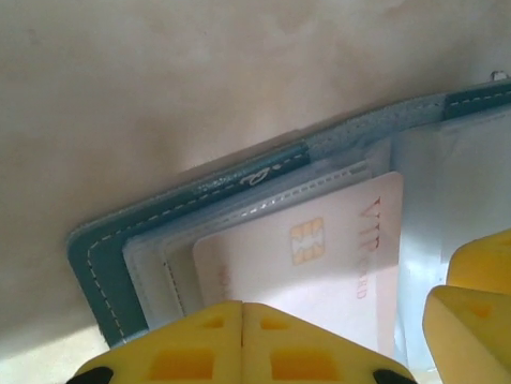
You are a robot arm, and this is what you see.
Quick sanity check: is the card holder at (x=431, y=133) closer than 4cm to the end effector tips?
[A] No
[B] Yes
[A] No

How far to go forward till I'm level with the thin pale card (cm)?
1.7cm.

Which way is the thin pale card from the fingertips, left or right, and how far (cm)?
Right 1.9cm.

in gripper frame, up/down to the thin pale card (cm)?
Up 0.5cm.

